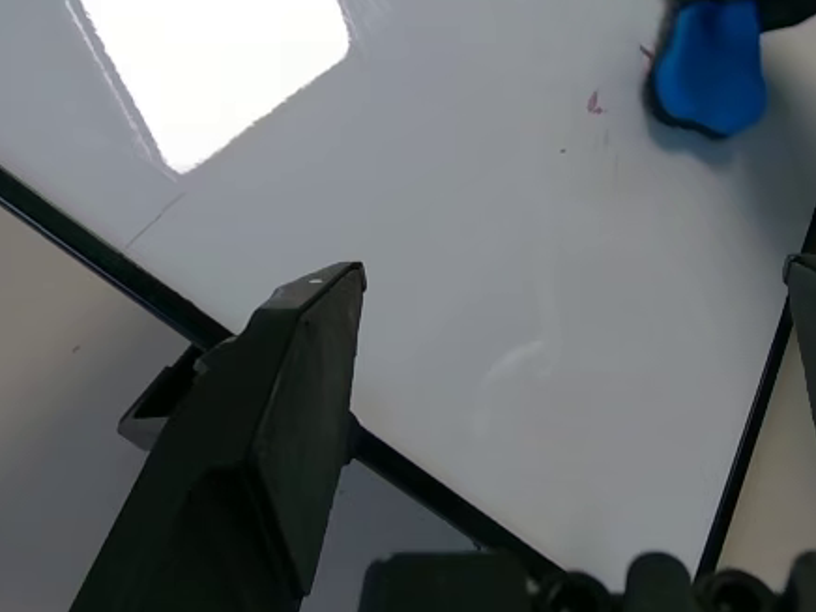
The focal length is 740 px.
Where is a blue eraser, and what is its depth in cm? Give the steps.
Location: (710, 83)
Edges: (701, 2), (713, 134)
Size in the image = √((713 − 701)² + (134 − 2)²) = 133 px
Actual size ≈ 4.5 cm
Depth = focal length × actual size / size in the image = 740 × 4.5 / 133 = 25.0 cm
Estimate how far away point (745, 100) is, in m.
0.25
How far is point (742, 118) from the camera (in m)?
0.25
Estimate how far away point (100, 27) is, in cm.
15.5
